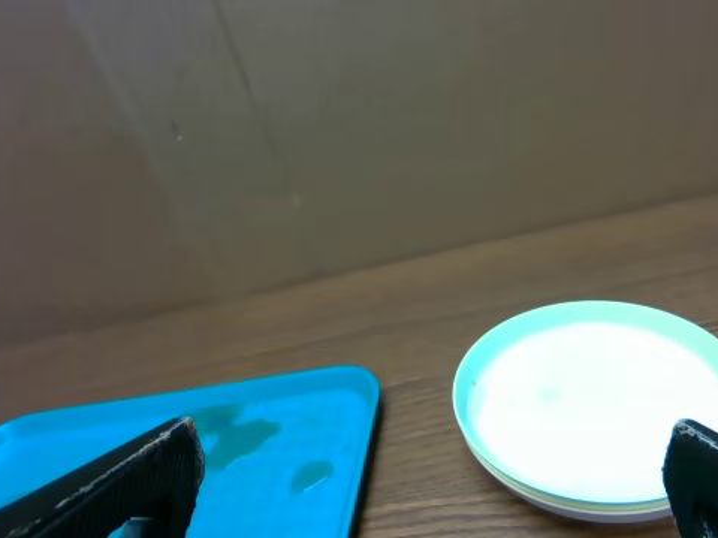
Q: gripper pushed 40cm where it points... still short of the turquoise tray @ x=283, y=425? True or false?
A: False.
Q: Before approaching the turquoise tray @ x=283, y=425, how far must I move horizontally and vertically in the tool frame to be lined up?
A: 12.1cm left and 20.9cm down.
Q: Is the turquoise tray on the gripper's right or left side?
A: Left.
